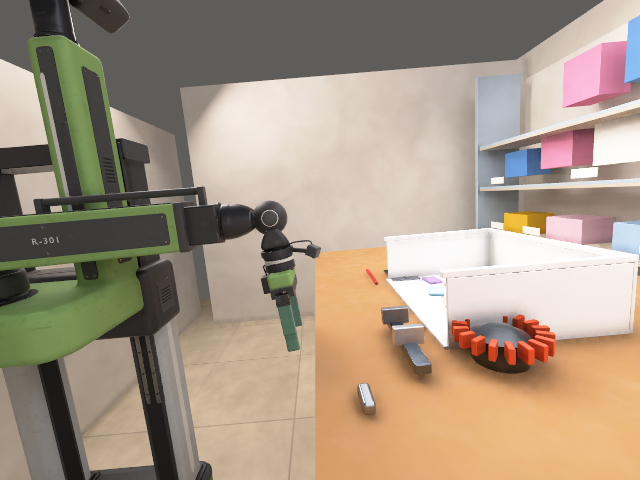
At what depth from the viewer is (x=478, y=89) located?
2155 mm

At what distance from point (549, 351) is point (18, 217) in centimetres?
90.5

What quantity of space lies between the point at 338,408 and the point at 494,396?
0.227 metres

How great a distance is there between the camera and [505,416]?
38.6cm

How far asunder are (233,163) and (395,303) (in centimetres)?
216.5

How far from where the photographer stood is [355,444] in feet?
1.190

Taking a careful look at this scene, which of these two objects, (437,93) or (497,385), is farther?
(437,93)

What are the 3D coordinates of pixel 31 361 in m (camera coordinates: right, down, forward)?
(-0.467, 0.197, 0.474)

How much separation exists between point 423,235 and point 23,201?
66.89 inches

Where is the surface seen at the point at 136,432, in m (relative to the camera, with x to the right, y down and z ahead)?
(-0.934, 0.979, 1.489)

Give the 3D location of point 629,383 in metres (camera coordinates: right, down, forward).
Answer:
(0.451, 0.209, 0.427)

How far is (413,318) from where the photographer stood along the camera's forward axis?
2.295 ft

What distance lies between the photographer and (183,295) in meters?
2.708

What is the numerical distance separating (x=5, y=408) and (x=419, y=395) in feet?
5.335

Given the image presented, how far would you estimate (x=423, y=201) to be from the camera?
2.626 meters

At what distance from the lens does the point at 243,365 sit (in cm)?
201.8

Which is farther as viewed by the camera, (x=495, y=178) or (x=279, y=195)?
(x=279, y=195)

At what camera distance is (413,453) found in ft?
1.128

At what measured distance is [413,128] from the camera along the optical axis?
2.532 m

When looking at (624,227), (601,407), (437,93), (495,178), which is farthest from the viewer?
(437,93)

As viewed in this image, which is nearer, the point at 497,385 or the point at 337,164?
the point at 497,385

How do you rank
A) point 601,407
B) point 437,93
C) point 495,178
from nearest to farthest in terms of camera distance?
point 601,407
point 495,178
point 437,93

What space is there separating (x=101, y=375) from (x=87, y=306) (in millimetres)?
1528
